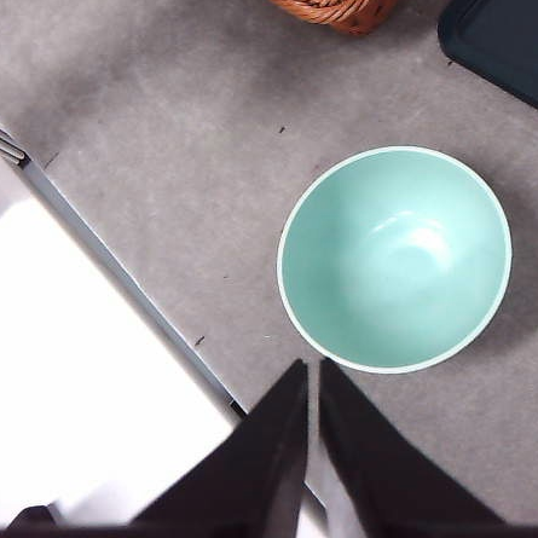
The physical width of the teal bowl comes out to 0.121 meters.
